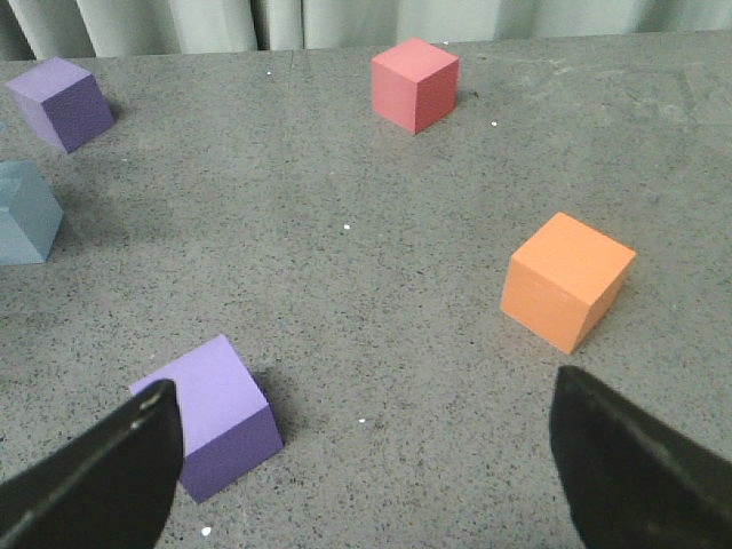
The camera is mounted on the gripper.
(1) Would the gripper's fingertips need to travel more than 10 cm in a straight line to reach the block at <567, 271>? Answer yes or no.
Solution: Yes.
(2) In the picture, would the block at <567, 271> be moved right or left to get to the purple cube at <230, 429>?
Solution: left
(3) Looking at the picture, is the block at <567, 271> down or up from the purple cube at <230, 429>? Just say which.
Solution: up
